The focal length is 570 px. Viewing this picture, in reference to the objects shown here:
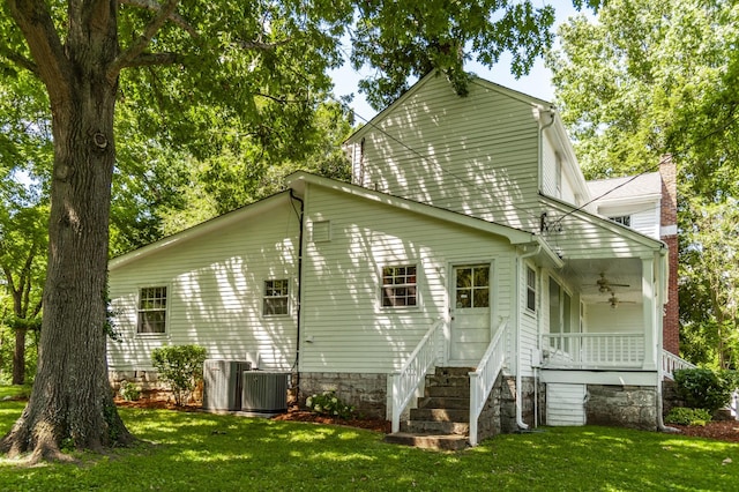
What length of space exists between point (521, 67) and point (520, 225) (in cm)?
353

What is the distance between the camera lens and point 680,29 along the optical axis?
2264 cm

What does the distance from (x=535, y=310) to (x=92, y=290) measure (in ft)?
27.3

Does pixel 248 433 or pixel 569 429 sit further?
pixel 569 429

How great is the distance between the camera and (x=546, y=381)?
472 inches

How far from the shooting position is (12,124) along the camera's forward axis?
18812mm

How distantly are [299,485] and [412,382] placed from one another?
4.10 metres

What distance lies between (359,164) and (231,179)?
12.6ft

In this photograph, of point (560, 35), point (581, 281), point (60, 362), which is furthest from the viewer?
point (560, 35)

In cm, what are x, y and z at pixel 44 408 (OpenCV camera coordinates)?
(-387, 193, 680)

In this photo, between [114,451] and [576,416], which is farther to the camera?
[576,416]

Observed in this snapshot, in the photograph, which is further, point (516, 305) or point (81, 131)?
point (516, 305)

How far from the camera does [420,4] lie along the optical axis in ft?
29.6

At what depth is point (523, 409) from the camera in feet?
35.8

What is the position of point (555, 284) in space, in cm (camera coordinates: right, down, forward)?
(458, 95, 1403)

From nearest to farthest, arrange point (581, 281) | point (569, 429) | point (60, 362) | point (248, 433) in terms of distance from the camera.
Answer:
point (60, 362) < point (248, 433) < point (569, 429) < point (581, 281)

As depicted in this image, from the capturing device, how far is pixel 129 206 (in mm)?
21438

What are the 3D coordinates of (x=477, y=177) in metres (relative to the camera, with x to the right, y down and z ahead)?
(2.58, -1.64, 13.65)

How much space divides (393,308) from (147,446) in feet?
17.8

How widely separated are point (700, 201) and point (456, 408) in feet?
73.1

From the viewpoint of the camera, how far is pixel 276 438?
880 centimetres

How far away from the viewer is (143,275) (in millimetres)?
14945

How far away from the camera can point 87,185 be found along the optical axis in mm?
7508
